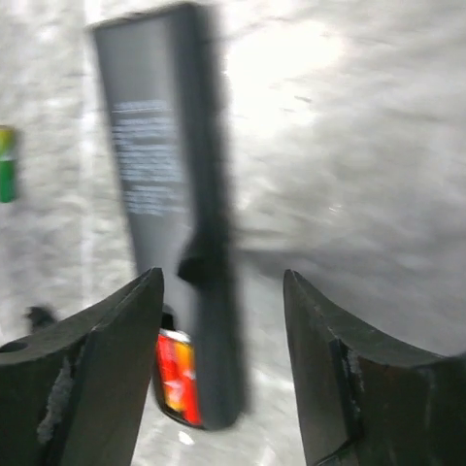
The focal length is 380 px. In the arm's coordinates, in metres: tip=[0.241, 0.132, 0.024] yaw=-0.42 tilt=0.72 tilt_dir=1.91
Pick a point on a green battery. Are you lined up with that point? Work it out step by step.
Green battery: pixel (2, 136)
Spot straight below the gripper: (241, 263)
Gap right in the picture ≈ -0.137 m
Gap up in the picture ≈ 0.045 m
Picture right, in the arm's axes = (cos(yaw), sin(yaw)) = (cos(-0.42), sin(-0.42)) = (0.913, -0.408)
Picture up, in the arm's axes = (-sin(yaw), cos(yaw)) = (0.408, 0.913)
Move = gap right × picture right + gap up × picture up = -0.137 × (0.913, -0.408) + 0.045 × (0.408, 0.913) = (-0.107, 0.097) m
Goal = tip + move = (0.241, 0.132) + (-0.107, 0.097) = (0.134, 0.229) m
Length of the move = √((-0.107)² + 0.097²) = 0.144 m
Lined up (within 0.02 m)? 0.144 ≥ 0.02, so no
